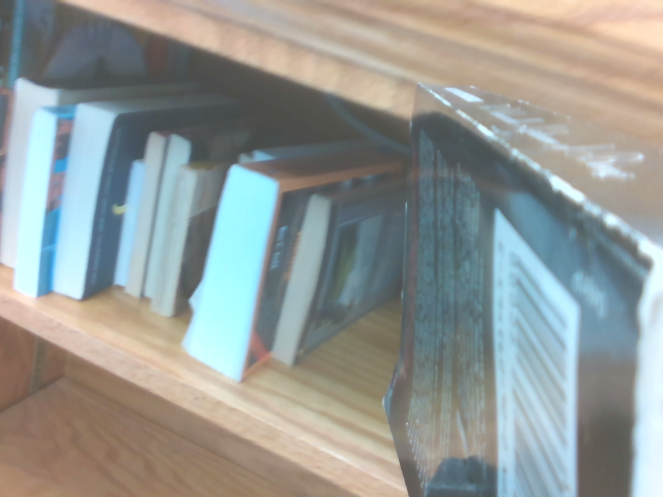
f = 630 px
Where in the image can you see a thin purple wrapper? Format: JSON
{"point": null}
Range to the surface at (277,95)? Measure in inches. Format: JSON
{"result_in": 26.2}
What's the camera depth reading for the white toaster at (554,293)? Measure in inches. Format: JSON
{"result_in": null}
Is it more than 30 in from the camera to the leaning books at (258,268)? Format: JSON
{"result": false}
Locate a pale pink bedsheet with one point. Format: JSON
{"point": null}
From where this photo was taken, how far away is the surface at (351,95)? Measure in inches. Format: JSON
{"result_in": 10.7}
